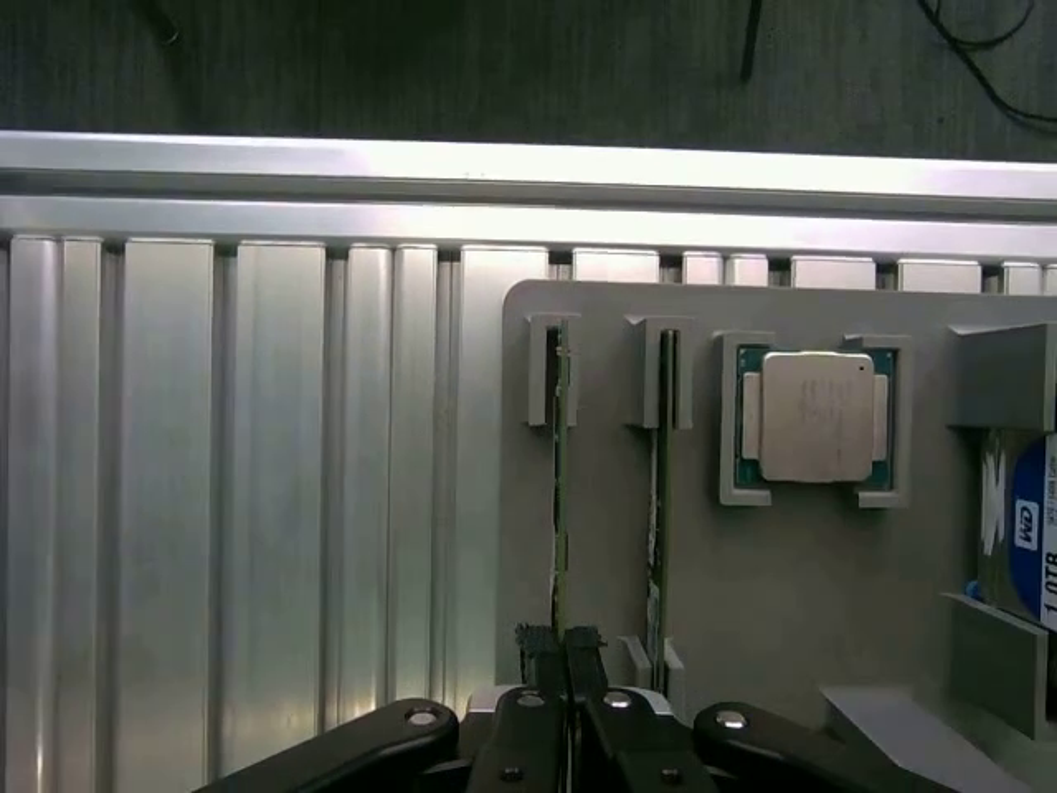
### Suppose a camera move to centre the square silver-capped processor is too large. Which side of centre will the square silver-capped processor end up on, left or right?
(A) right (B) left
B

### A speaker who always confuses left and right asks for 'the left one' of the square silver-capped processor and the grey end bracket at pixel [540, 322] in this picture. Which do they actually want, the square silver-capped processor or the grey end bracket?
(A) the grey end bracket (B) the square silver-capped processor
B

